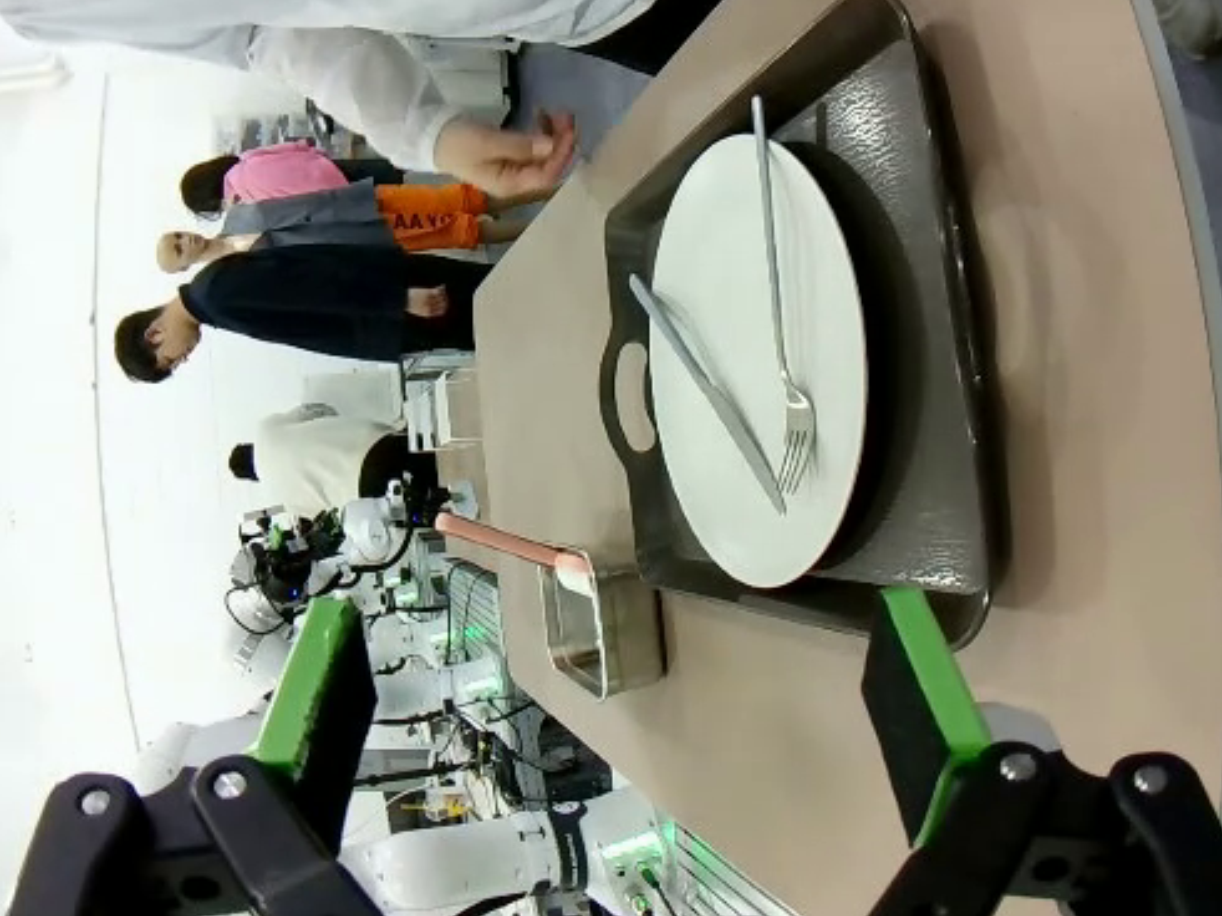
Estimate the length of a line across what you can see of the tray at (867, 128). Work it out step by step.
Real span: about 30.0 cm
Opposite edges: (764, 68), (819, 623)
Span in pixels = sqrt((819 - 764)^2 + (623 - 68)^2) = 558 px
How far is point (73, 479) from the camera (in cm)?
426.0
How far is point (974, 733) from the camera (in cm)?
10.6
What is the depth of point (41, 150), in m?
4.446
